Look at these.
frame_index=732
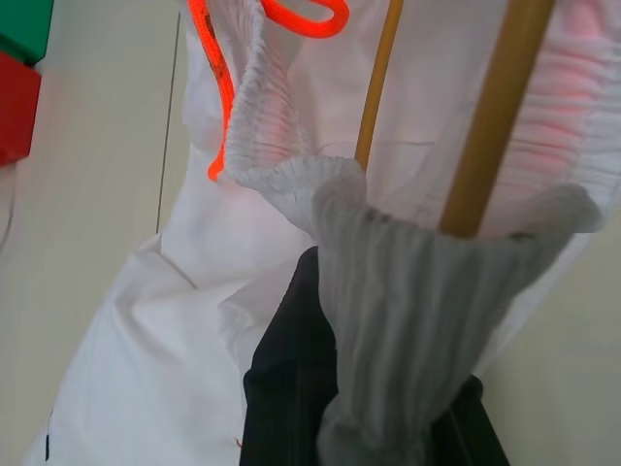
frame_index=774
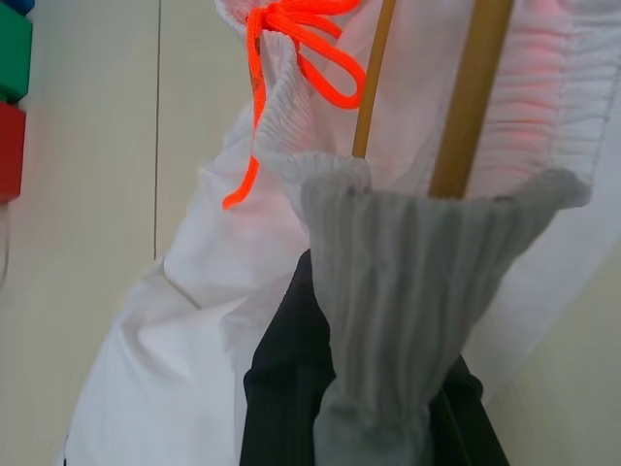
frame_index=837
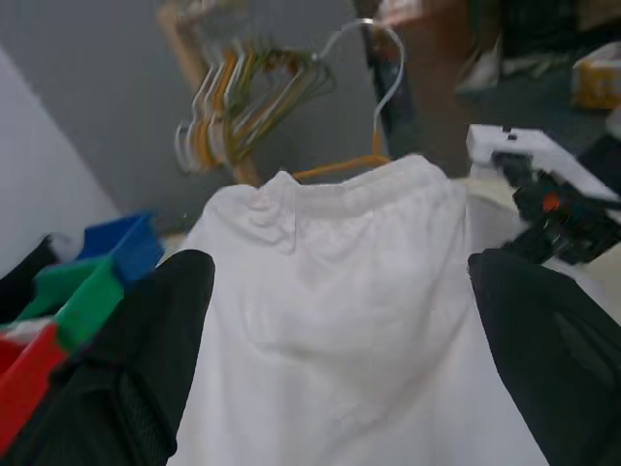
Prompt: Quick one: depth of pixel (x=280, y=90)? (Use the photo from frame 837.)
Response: 56 cm

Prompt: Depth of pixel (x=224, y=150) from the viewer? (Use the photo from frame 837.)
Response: 48 cm

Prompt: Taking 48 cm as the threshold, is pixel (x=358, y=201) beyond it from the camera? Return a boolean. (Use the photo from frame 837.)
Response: false

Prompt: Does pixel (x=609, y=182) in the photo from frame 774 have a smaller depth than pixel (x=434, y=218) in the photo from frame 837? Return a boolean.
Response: true

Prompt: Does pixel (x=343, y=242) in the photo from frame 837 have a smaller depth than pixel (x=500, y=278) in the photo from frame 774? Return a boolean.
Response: false

